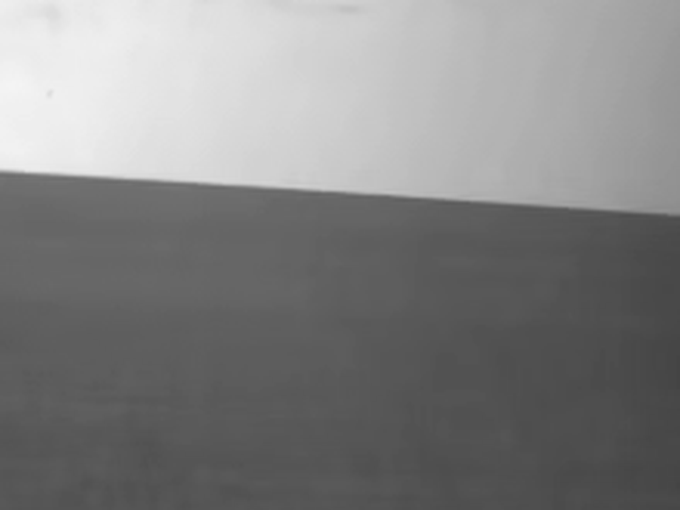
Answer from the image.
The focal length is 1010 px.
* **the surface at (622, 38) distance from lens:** 611 mm
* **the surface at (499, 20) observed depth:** 599 mm
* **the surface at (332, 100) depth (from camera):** 611 mm
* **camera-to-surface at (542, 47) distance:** 609 mm
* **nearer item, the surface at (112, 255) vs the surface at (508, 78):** The surface at (112, 255)
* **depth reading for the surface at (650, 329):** 528 mm
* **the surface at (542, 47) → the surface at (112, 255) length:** 279 mm
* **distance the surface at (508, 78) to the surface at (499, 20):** 36 mm
